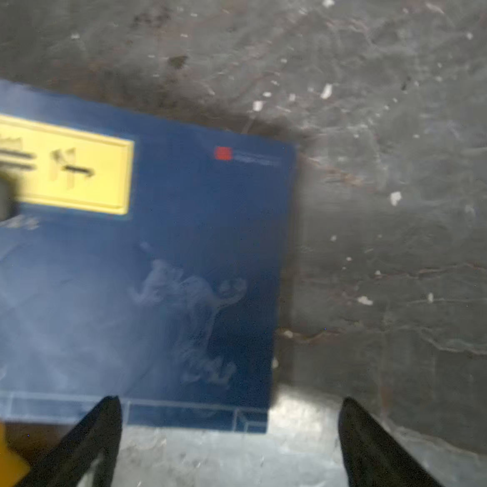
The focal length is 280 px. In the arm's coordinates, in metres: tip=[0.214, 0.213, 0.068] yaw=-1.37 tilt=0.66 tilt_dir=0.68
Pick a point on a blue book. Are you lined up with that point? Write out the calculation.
Blue book: at (114, 294)
Going straight down, the gripper lands at: (252, 375)
Error right in the image ≈ -0.056 m
Error up in the image ≈ 0.035 m
Image right, in the arm's axes = (cos(yaw), sin(yaw)) = (cos(-1.37), sin(-1.37)) = (0.199, -0.980)
Image up, in the arm's axes = (-sin(yaw), cos(yaw)) = (0.980, 0.199)
Move = error right × image right + error up × image up = -0.056 × (0.199, -0.980) + 0.035 × (0.980, 0.199) = (0.023, 0.062) m
Target = tip + move = (0.214, 0.213) + (0.023, 0.062) = (0.237, 0.275) m
Distance to move = √(0.023² + 0.062²) = 0.066 m
Lined up (within 0.02 m)? 0.066 ≥ 0.02, so no
